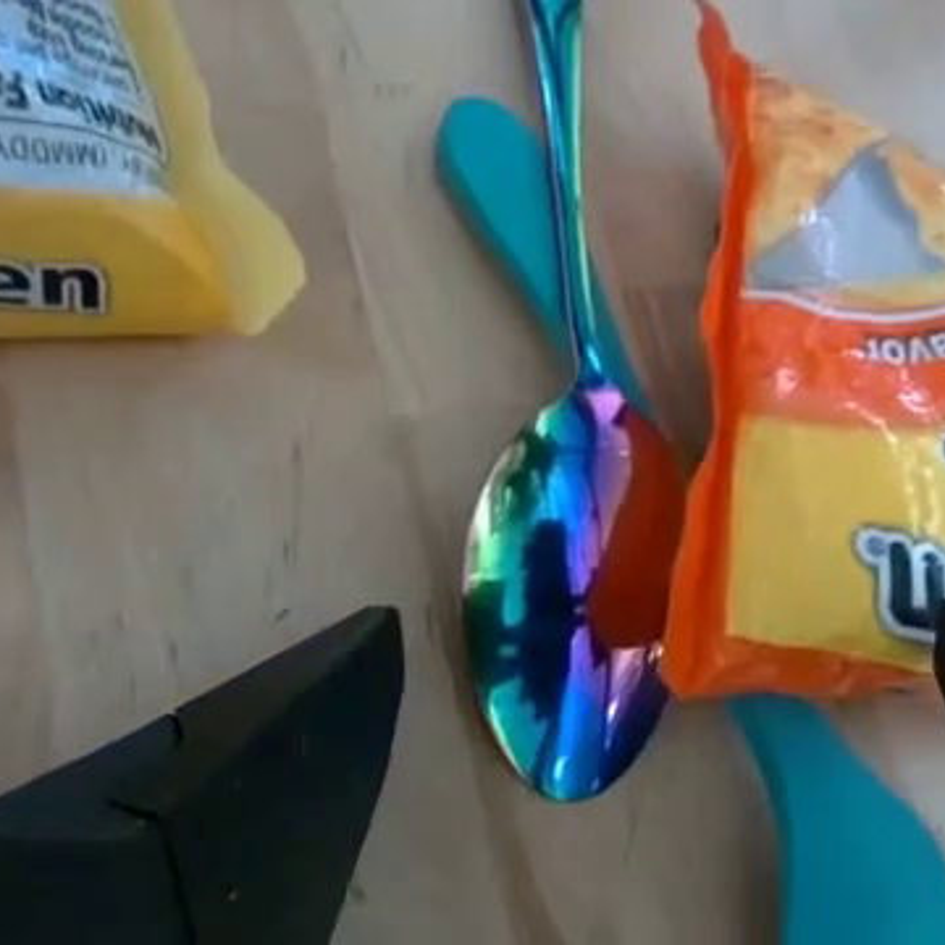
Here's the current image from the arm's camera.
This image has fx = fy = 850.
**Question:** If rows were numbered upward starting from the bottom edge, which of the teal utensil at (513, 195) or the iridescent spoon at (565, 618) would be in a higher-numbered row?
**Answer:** The teal utensil

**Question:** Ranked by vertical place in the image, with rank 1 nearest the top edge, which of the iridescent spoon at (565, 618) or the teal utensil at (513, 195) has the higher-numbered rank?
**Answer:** The iridescent spoon

